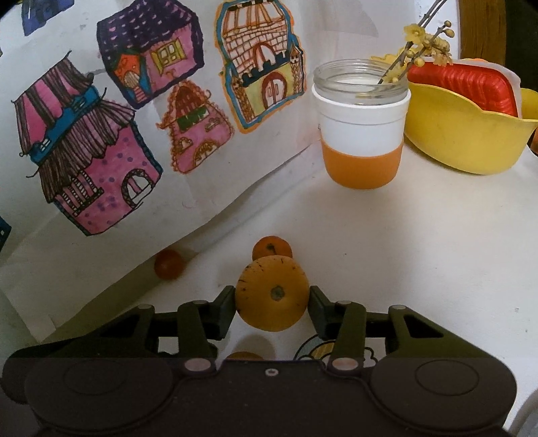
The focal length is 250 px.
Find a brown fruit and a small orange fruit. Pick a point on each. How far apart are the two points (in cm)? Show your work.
Brown fruit: at (273, 288), depth ≈ 12.9 cm
Small orange fruit: at (168, 266), depth ≈ 19.1 cm
Gap in the image plane ≈ 8.4 cm
Depth gap = 19.1 - 12.9 = 6.2 cm
Total distance = √(gap in the image plane² + depth gap²) = √(8.4² + 6.2²) = 10.4 cm
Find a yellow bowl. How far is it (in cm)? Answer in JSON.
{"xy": [469, 138], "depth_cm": 16.0}
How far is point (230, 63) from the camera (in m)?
0.138
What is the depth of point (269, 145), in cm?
20.0
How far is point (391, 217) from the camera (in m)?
0.199
